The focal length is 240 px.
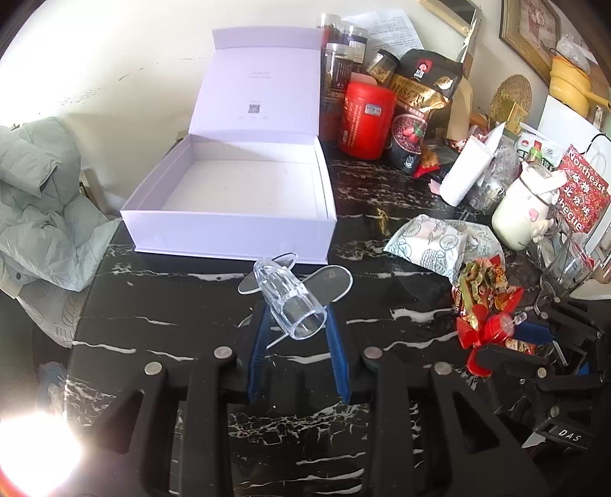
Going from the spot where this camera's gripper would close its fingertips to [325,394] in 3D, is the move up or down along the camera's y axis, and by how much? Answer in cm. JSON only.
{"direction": "down", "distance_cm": 8.3}

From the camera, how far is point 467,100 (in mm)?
374

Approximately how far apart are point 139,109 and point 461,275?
80.3 cm

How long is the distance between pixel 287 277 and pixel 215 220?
4.01 inches

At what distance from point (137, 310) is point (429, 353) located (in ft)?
0.944

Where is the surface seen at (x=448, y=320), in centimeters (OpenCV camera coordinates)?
(16.5, 8.2, 21.0)

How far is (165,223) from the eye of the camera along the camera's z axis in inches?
8.08

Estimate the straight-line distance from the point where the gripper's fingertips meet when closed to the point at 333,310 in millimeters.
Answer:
28

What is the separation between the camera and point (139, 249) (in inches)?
9.14

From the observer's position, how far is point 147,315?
7.23 inches

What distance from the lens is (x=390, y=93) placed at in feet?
1.176

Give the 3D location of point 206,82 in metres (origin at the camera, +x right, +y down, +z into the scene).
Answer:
(-0.179, -0.317, 0.351)

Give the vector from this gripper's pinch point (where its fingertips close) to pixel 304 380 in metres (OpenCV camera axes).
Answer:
(0.005, 0.073, 0.034)

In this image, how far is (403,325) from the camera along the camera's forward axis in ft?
0.671

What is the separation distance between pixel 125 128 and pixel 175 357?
70.5cm

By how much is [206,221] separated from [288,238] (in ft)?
0.260

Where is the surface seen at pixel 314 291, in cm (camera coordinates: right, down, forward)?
(1.1, 3.1, 15.3)

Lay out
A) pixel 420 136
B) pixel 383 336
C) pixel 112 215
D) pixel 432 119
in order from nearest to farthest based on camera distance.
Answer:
1. pixel 383 336
2. pixel 420 136
3. pixel 432 119
4. pixel 112 215

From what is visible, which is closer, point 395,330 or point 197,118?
point 395,330

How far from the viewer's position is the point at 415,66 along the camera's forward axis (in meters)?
0.354

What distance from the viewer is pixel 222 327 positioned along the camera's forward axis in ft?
0.620

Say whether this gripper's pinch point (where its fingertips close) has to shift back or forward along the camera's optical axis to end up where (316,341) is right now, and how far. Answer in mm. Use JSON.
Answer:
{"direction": "forward", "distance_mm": 59}

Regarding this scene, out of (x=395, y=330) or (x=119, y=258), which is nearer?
(x=395, y=330)

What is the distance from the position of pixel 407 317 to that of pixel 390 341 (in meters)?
0.035

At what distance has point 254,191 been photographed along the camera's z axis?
0.324 m

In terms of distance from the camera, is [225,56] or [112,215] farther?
[112,215]

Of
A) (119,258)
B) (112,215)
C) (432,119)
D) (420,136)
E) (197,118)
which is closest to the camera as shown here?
(119,258)
